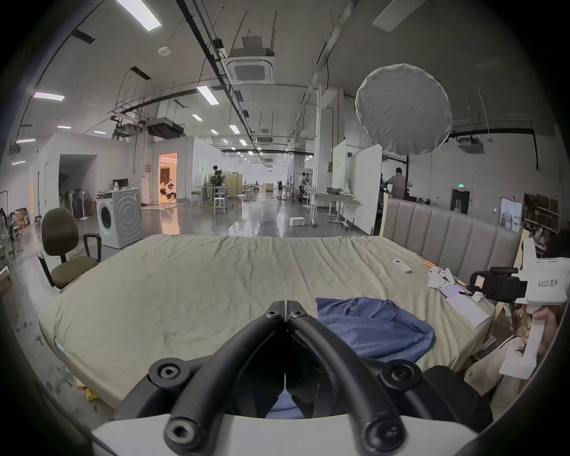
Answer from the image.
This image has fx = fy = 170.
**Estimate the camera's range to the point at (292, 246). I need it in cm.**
106.0 cm

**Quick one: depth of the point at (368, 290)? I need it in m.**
0.603 m

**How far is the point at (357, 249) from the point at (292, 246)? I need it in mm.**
434 mm

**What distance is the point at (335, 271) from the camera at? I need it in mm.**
756 mm

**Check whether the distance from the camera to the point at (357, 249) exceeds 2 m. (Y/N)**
N

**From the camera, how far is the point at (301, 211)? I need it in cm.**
559.6 cm

